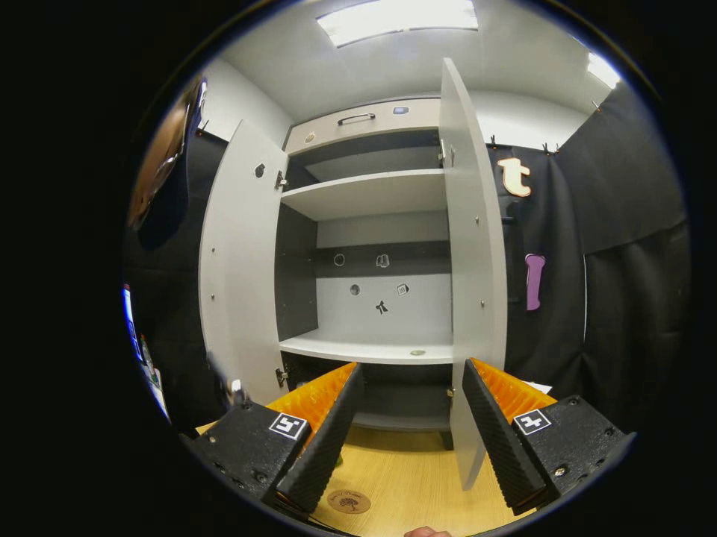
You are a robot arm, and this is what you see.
Q: In the actual world, the white cabinet shelves located at column 367, row 346 is how far from point column 378, row 219? A rough figure will do.
A: 479 millimeters
Q: Estimate the distance that separates point column 370, row 401 and point column 293, row 374. A rough figure will do.
A: 253 millimeters
Q: am i right that point column 378, row 219 is further from camera than the white cabinet shelves located at column 367, row 346
Reply YES or NO.
A: YES
